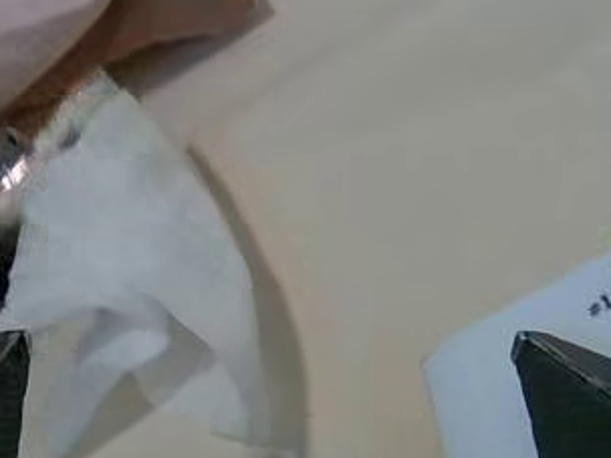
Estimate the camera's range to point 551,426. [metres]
0.104 m

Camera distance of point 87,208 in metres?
0.189 m

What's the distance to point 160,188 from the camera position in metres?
0.190 m

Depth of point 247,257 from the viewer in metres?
0.202 m

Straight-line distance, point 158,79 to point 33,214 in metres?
0.086 m

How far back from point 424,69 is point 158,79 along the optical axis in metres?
0.059 m

